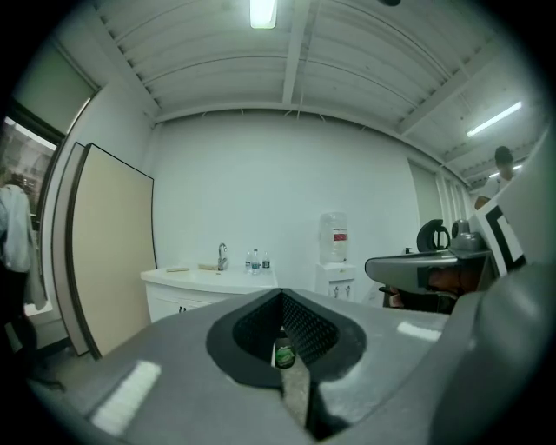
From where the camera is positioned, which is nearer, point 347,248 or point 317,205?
point 347,248

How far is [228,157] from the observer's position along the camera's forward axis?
4.405 feet

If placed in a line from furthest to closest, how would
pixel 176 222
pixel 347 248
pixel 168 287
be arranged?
1. pixel 176 222
2. pixel 347 248
3. pixel 168 287

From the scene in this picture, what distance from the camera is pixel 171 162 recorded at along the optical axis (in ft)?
4.249

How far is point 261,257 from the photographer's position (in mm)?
1224

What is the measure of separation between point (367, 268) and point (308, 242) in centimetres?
115.0

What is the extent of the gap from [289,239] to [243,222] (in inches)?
18.93

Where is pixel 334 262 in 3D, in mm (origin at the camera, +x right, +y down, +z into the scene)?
(492, 341, 1073)

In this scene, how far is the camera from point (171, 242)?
1186mm

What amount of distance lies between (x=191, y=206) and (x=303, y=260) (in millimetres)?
1300

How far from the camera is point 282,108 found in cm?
133.7

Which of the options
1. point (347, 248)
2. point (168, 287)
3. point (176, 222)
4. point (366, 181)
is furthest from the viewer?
point (366, 181)

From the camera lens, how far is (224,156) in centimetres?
134.3

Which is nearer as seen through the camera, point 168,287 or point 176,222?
point 168,287

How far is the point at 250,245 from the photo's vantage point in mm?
1241

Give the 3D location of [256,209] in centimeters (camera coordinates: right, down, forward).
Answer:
(-21.9, -13.3, 128.9)

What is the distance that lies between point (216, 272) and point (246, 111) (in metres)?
2.009

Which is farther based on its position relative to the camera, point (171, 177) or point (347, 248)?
point (171, 177)

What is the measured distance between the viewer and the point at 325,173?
1392 mm

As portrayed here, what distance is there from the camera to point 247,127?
141.3cm

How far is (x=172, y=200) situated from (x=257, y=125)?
4.487ft

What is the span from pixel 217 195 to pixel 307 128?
1.396m

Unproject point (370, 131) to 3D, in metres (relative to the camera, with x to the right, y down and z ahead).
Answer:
(1.436, -1.435, 1.554)
